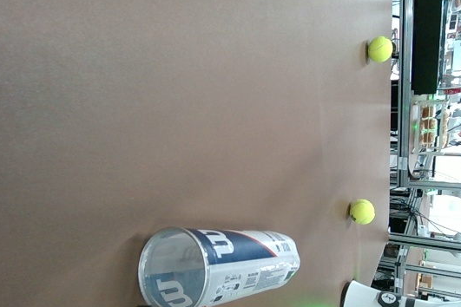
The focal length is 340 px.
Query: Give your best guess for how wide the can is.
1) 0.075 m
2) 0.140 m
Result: 1) 0.075 m
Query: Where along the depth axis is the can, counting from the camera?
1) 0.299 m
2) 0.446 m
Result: 1) 0.299 m
